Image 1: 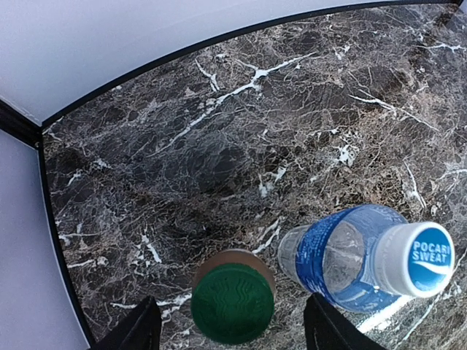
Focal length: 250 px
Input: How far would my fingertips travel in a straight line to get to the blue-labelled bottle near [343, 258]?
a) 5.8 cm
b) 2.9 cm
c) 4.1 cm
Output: a)
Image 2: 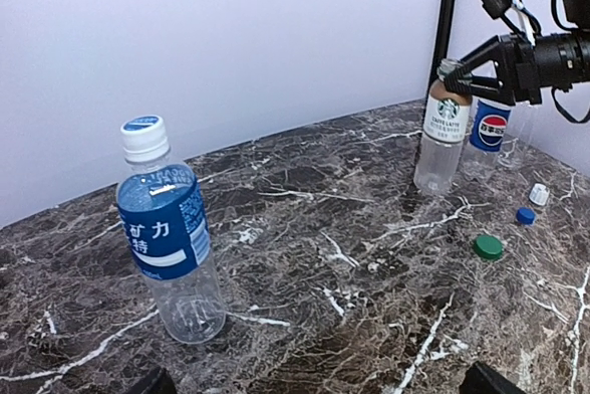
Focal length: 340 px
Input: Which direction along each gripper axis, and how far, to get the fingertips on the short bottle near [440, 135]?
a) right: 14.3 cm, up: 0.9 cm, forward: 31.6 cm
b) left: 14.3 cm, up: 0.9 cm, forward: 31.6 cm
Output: a)
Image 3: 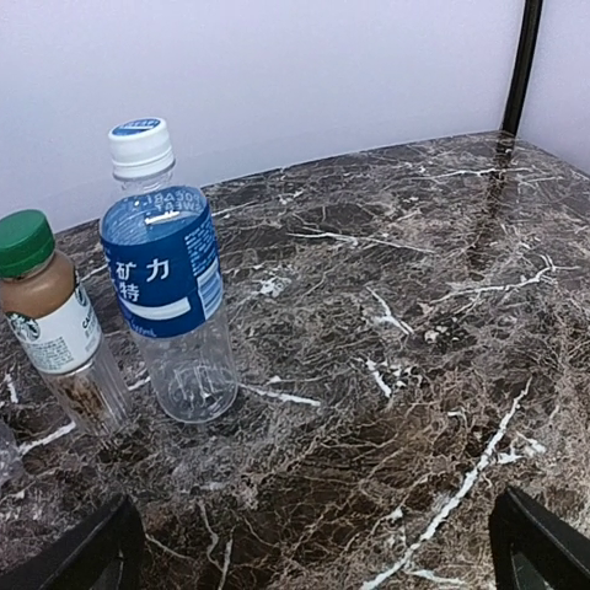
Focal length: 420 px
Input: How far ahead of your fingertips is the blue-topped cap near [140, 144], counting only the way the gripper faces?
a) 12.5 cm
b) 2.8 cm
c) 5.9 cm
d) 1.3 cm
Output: a)
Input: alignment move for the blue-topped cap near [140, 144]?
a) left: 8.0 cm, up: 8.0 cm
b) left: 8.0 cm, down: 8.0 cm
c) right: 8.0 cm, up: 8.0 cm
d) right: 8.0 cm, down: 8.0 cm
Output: a)
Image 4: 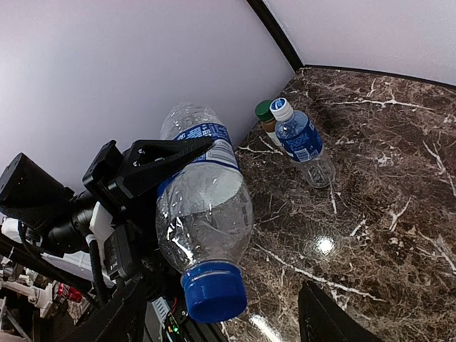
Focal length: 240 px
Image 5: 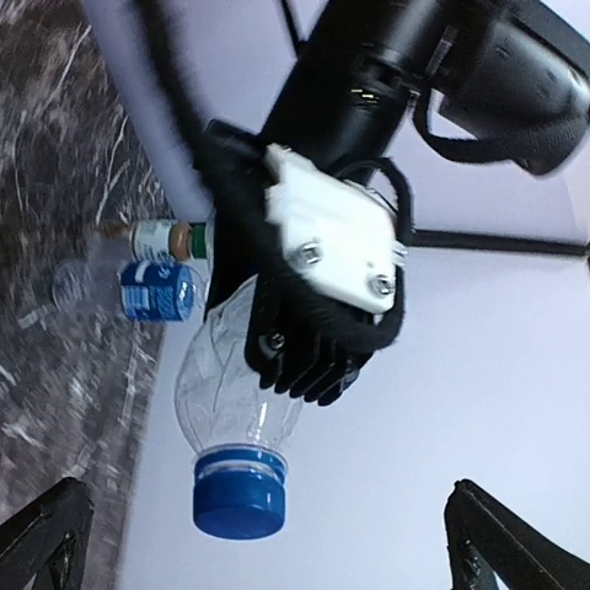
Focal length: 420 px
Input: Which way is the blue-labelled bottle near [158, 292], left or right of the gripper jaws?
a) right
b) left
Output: b)
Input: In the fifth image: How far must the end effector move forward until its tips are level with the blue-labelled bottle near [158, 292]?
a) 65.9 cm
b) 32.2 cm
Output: b)
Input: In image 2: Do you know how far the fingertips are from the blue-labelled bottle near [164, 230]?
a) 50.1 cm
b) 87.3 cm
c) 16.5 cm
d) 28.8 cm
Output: c)
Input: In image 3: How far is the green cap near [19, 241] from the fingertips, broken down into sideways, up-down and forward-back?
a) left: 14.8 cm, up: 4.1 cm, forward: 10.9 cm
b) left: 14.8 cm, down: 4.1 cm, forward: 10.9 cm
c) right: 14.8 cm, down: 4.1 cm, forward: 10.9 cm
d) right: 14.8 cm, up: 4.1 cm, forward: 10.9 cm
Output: a)
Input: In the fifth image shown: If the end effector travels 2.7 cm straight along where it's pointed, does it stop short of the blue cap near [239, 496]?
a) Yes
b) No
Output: b)
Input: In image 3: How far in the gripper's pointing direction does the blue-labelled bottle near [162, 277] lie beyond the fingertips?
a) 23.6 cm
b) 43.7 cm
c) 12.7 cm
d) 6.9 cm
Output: c)
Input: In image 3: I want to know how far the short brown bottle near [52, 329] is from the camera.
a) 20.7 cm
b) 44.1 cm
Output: a)
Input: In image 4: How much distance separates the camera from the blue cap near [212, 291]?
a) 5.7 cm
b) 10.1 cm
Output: b)
